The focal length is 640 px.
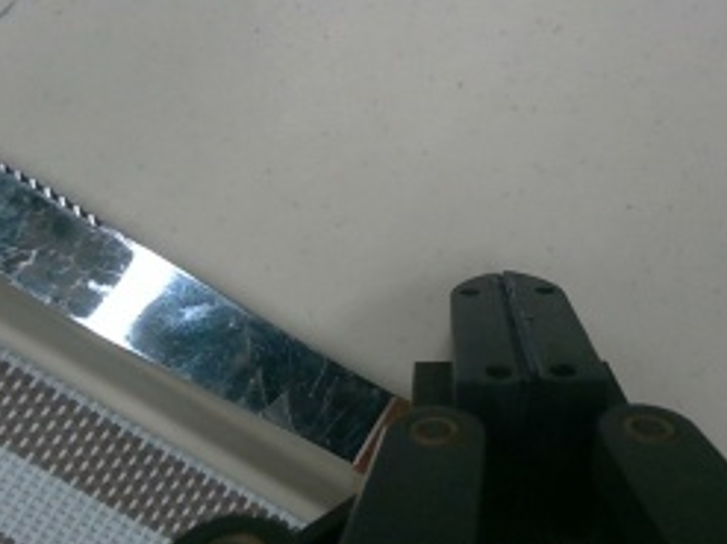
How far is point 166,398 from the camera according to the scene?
110mm

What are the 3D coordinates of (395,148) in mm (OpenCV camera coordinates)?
(6, -22, 115)

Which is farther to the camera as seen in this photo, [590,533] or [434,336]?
[434,336]

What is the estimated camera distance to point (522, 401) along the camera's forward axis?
2.91 inches

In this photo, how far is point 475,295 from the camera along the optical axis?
0.10 meters

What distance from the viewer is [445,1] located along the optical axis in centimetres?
11.6

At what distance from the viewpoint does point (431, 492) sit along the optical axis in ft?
0.20

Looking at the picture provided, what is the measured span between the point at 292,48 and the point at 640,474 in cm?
9.0

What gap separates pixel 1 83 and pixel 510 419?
0.10m

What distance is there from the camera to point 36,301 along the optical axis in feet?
0.36

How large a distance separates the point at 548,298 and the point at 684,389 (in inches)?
1.81

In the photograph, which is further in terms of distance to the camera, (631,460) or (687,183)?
(687,183)

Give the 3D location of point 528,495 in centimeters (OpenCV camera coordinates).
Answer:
(2.0, 2.8, 7.6)

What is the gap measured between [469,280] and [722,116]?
61 millimetres

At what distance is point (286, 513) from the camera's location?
4.32 inches

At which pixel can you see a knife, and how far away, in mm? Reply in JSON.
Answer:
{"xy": [107, 289], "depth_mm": 111}

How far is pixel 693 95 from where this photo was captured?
0.386ft
